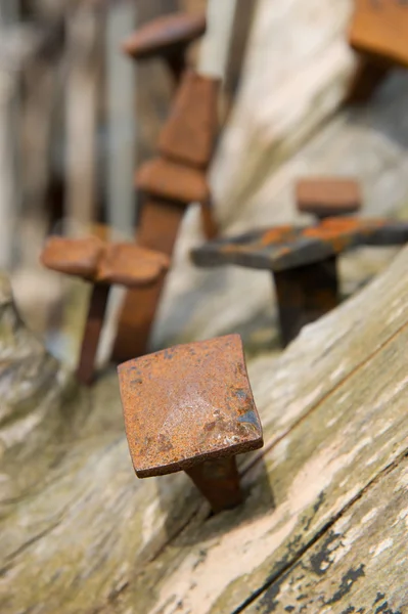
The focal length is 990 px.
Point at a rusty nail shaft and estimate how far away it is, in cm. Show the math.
Position in the image: (92, 333)
Edge pixels: (83, 383), (101, 283)
Span in pixels = sqrt((101 - 83)^2 + (383 - 283)^2) = 102 px
True span: about 2.2 cm
Distance = focal length * true span / span in pixels = 990 * 2.2 / 102 = 21.4 cm
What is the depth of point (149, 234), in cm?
24.0
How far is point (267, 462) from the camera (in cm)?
17.2
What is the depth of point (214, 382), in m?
0.158
